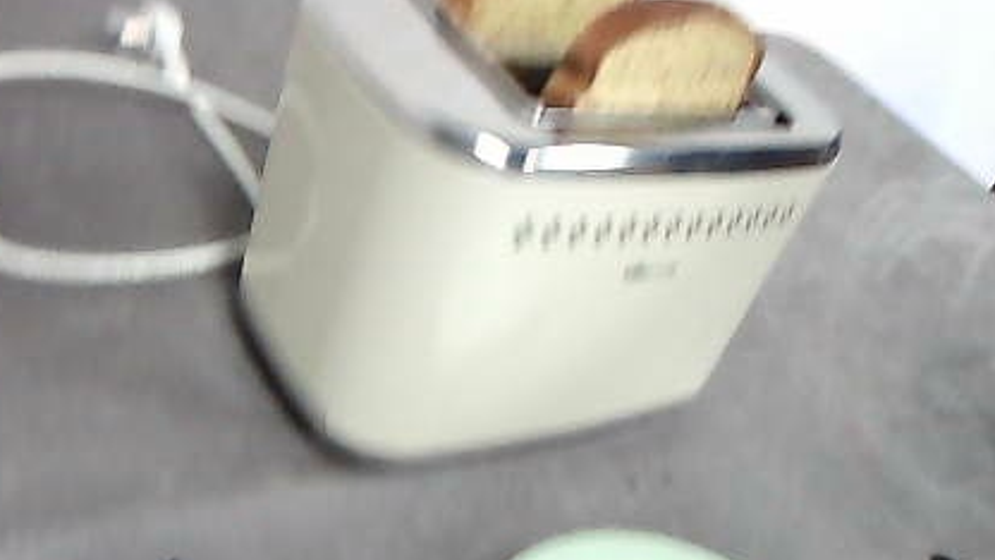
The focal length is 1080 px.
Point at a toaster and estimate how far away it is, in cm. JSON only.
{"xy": [481, 266], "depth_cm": 42.6}
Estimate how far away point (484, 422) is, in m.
0.503
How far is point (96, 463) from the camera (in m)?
0.456
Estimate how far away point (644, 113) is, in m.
0.452
